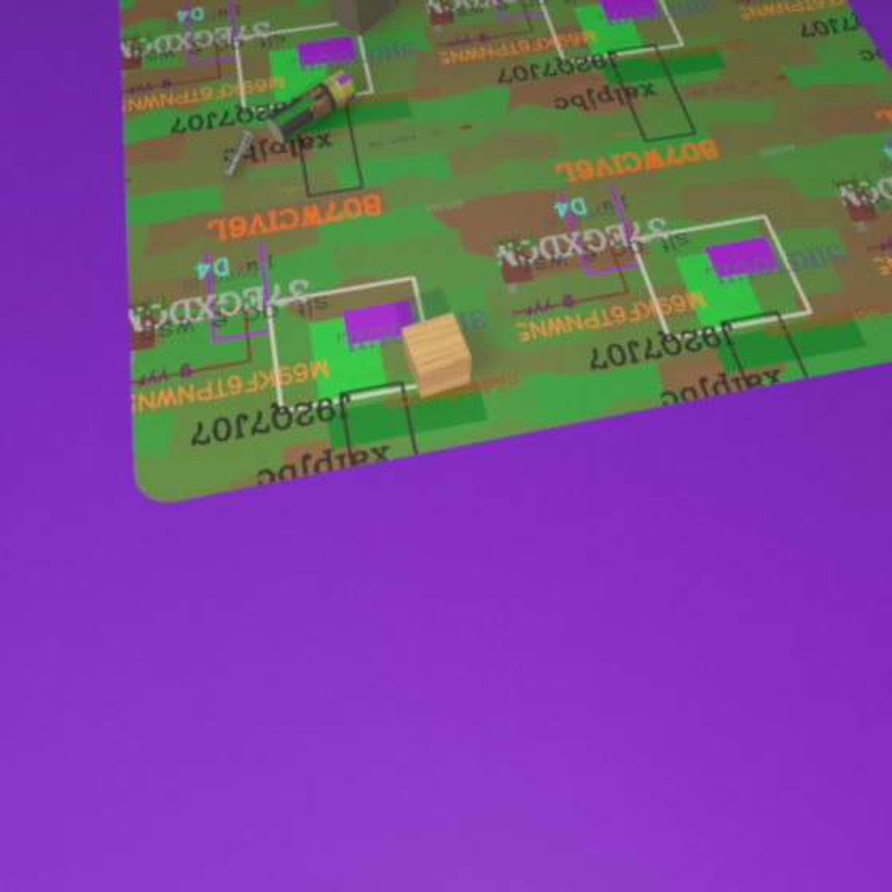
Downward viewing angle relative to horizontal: 71°
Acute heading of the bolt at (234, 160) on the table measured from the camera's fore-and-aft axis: 18°
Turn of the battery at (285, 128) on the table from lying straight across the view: 44°
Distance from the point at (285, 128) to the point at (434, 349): 15.8 cm
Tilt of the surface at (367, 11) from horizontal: 90°
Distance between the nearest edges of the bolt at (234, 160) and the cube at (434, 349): 13.7 cm
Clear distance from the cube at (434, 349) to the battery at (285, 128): 13.9 cm
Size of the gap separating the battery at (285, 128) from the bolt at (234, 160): 0.9 cm
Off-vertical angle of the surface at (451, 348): 90°
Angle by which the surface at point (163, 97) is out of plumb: 90°
